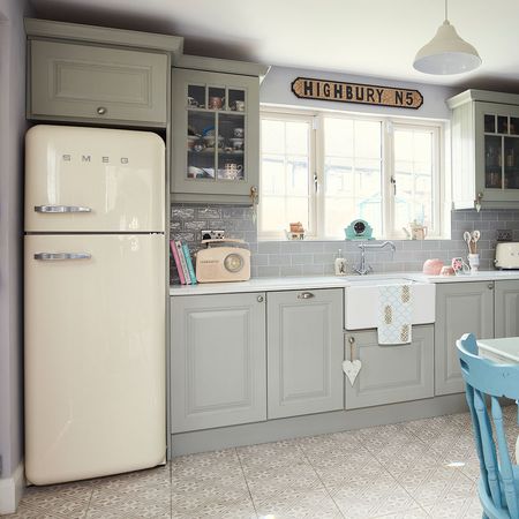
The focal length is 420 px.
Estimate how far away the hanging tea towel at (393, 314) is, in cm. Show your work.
Edges: (394, 284), (394, 345)
Real span ≈ 40.3 cm
Span in pixels = 345 − 284 = 61 px
Depth = focal length × real span ÷ span in pixels = 420 × 40.3 ÷ 61 = 277.5 cm
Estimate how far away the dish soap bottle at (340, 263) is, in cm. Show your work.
Edges: (340, 249), (340, 275)
Real span ≈ 20.2 cm
Span in pixels = 275 − 249 = 26 px
Depth = focal length × real span ÷ span in pixels = 420 × 20.2 ÷ 26 = 326.3 cm
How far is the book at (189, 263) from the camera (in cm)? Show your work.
Edges: (184, 242), (195, 283)
Real span ≈ 27.7 cm
Span in pixels = √((195 − 184)² + (283 − 242)²) = 42 px
Depth = focal length × real span ÷ span in pixels = 420 × 27.7 ÷ 42 = 277.0 cm
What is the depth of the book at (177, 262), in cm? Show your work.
Edges: (171, 239), (184, 284)
Real span ≈ 30.1 cm
Span in pixels = √((184 − 171)² + (284 − 239)²) = 47 px
Depth = focal length × real span ÷ span in pixels = 420 × 30.1 ÷ 47 = 269.0 cm
